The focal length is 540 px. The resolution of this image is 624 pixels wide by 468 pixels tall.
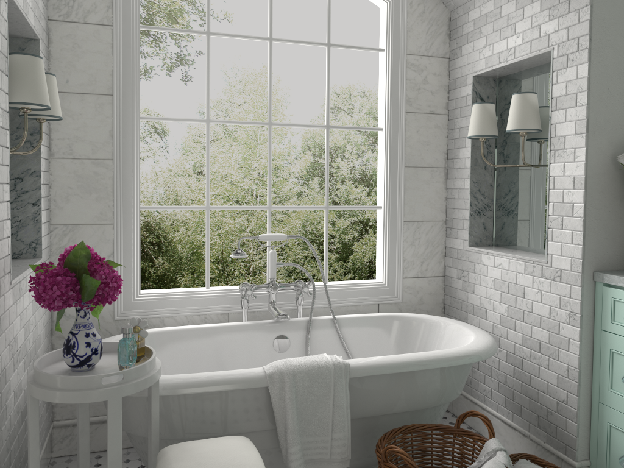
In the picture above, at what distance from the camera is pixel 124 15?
9.98 feet

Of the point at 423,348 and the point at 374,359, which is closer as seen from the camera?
the point at 374,359

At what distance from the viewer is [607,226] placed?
2630 mm

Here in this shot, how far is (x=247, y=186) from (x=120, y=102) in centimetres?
541

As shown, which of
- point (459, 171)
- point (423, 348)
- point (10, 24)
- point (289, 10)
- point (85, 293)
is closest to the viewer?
point (85, 293)

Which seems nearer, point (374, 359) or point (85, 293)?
point (85, 293)

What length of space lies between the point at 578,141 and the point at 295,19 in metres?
6.73

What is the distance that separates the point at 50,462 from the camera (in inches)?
117

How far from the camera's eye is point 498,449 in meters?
2.17

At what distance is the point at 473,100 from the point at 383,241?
1.07 meters

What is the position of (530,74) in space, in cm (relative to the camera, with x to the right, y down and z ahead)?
(129, -81, 319)

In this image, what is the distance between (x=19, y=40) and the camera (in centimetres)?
264

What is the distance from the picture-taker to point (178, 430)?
88.4 inches

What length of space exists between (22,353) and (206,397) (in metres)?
0.79

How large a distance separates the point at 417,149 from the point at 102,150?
78.1 inches

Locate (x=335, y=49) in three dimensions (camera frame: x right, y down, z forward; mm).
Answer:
(382, -2633, 8794)

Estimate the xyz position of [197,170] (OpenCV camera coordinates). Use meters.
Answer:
(-1.74, -0.61, 8.21)

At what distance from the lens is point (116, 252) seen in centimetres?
308

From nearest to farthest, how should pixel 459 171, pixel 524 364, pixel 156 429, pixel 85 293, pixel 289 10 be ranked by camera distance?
pixel 85 293, pixel 156 429, pixel 524 364, pixel 459 171, pixel 289 10

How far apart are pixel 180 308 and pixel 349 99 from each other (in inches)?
250

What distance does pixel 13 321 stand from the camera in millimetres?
2111

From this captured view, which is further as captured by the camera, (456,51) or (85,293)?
(456,51)

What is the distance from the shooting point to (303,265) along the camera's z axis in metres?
8.80
